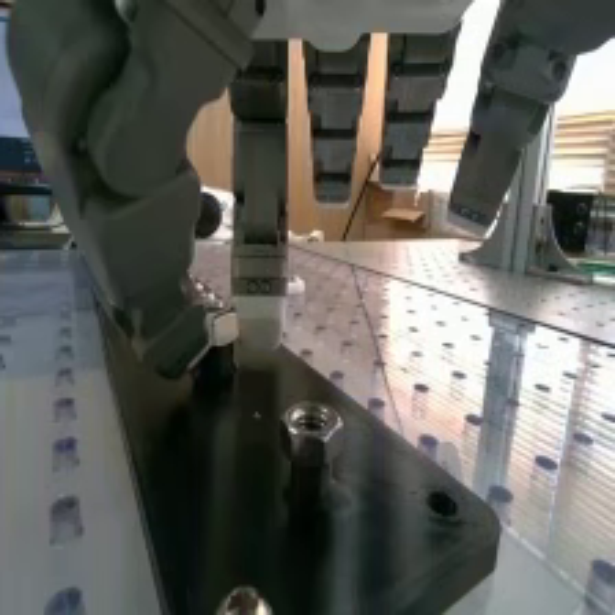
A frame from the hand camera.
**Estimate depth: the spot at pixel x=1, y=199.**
910 mm, roughly.

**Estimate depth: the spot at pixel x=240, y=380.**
138 mm, roughly.

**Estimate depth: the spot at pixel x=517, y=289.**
348 mm, roughly.

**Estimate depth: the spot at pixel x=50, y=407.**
128 mm, roughly.

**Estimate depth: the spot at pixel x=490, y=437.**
125 mm, roughly.

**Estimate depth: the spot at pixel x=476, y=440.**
123 mm, roughly.

